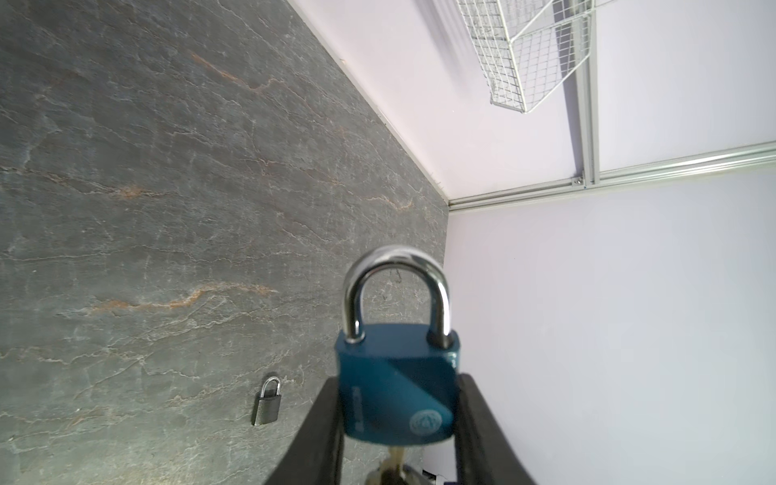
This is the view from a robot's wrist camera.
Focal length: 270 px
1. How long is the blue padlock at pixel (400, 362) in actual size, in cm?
About 6 cm.
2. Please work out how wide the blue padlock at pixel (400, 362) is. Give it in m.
About 0.04 m.
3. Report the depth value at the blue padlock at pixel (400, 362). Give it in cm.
About 8 cm.
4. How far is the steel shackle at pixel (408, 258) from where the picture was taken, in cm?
About 7 cm.
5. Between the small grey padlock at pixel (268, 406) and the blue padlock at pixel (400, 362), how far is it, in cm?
About 36 cm.
